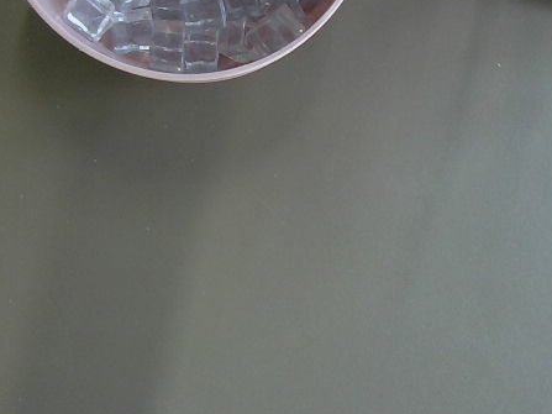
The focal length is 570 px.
Query: Estimate the distance between the camera and the spot at pixel (227, 182). [cm]
Result: 38.4
Query: How far does the spot at pixel (510, 80) lie from the point of view of this shot, in cm?
Result: 39.3
Query: Give me the depth of the spot at pixel (443, 270). [cm]
Result: 39.0
Query: How far away does the spot at pixel (1, 71) sit from the point where this was shot, in cm?
Result: 37.9
Query: The spot at pixel (358, 182) is how far from the camera, in cm?
Result: 38.8
